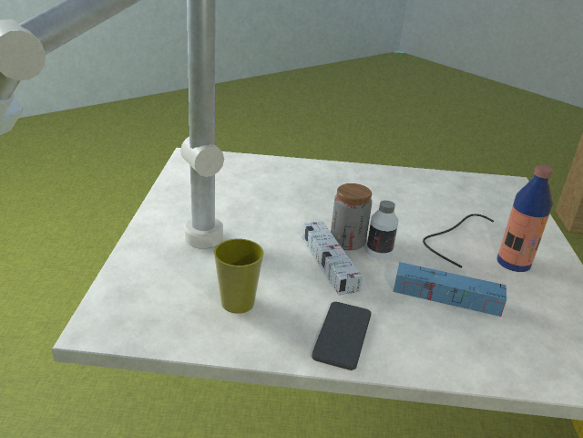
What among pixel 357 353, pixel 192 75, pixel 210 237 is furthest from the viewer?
pixel 210 237

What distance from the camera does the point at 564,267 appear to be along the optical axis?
3.846 feet

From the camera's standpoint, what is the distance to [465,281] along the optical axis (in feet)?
3.41

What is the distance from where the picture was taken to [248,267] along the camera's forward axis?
0.92 metres

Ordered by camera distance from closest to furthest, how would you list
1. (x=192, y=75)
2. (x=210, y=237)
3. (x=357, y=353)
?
(x=357, y=353) → (x=192, y=75) → (x=210, y=237)

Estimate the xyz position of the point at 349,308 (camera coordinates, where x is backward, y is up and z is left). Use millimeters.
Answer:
(-1000, -159, -102)

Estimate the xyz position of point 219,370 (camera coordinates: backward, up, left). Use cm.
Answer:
(-87.5, -23.6, 11.2)

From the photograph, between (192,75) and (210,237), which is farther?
(210,237)

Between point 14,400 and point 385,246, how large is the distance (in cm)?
118.0

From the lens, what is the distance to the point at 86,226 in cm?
239.9

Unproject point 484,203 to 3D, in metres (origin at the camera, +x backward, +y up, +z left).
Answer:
(-1.394, 0.039, -0.470)

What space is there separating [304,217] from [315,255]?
0.533 ft

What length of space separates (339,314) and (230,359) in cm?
21.4

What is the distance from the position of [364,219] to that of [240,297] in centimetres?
32.5

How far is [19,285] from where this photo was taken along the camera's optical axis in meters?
2.03

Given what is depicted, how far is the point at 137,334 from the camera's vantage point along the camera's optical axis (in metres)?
0.92

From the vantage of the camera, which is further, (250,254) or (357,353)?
(250,254)

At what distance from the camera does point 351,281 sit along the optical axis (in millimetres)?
1036

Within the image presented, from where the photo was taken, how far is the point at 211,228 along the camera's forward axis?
1147 mm

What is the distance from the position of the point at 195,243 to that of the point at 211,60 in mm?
366

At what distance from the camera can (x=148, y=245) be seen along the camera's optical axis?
1.14 meters

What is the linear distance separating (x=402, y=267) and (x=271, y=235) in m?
0.29
